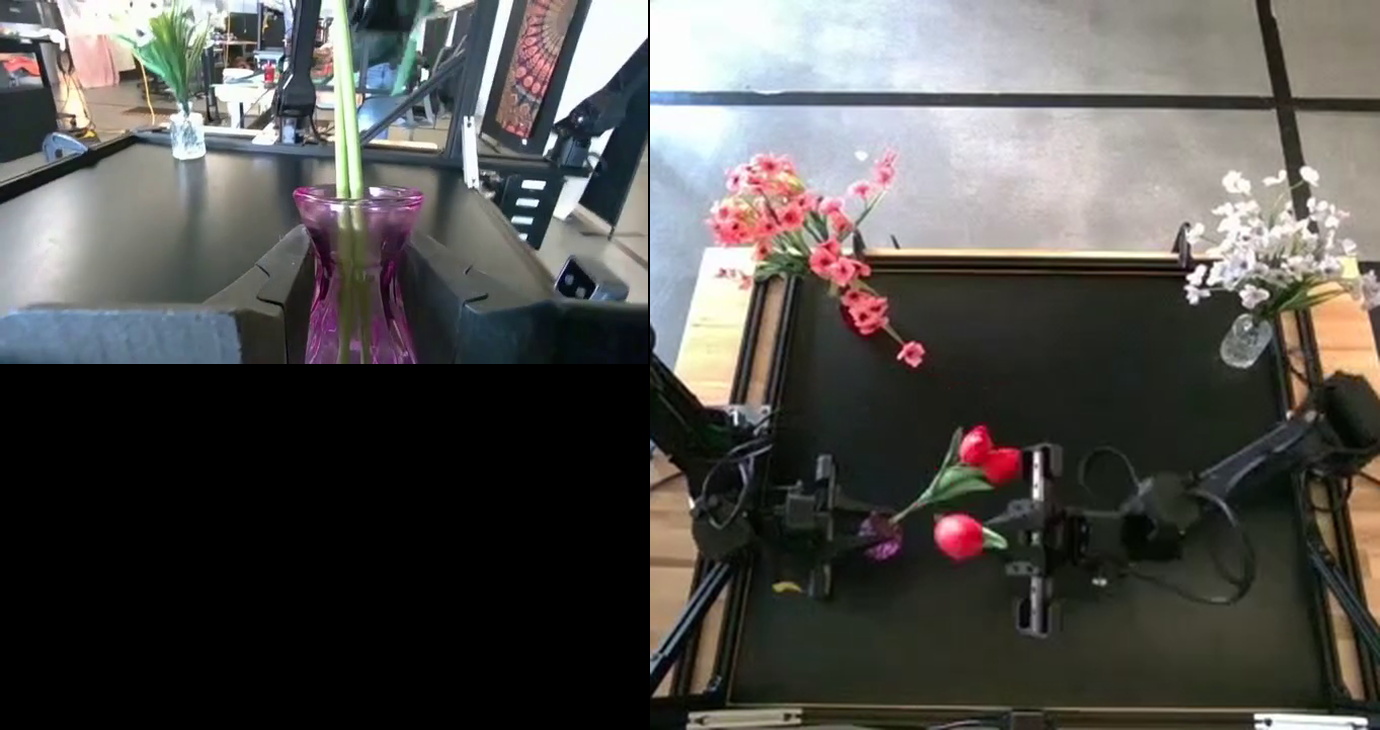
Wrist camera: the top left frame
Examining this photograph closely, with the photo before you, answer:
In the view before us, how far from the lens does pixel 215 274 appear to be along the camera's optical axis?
0.34 metres

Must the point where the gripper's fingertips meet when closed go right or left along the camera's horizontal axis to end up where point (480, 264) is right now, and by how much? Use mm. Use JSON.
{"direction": "right", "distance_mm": 172}

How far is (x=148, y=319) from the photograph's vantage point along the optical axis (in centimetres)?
3.4

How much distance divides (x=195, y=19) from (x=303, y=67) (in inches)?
7.96

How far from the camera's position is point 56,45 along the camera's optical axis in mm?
3549

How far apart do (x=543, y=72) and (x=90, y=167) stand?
3.56m

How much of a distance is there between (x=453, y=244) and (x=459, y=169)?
31.6 centimetres

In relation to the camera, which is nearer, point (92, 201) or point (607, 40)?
point (92, 201)

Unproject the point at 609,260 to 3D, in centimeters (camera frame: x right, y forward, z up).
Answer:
(169.5, 193.7, -45.2)

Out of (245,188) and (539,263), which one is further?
(245,188)

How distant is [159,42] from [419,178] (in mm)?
519

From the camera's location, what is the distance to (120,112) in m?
4.34

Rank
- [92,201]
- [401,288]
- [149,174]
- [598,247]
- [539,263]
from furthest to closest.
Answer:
[598,247], [149,174], [92,201], [539,263], [401,288]

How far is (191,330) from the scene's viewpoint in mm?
34

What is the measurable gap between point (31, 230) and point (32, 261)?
0.08 meters

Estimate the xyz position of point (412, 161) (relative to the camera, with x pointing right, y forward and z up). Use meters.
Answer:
(0.189, 0.719, 0.052)

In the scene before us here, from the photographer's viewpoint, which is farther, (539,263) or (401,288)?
(539,263)

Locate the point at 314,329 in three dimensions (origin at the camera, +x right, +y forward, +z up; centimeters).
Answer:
(-0.3, 9.2, -4.1)

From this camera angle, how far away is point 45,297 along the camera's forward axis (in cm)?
29.7

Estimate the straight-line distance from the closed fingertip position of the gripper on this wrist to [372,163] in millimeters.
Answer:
604

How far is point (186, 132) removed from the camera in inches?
25.37

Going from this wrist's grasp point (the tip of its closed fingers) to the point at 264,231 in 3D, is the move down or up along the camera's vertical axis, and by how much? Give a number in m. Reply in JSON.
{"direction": "down", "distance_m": 0.042}

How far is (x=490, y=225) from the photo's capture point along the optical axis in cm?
47.7

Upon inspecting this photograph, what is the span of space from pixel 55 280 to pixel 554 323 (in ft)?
1.35

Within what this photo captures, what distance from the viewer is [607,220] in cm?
226.0

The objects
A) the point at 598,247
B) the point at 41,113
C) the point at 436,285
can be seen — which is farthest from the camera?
the point at 41,113

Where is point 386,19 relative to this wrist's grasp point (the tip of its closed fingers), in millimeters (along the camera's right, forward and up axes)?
(49, 210, 181)
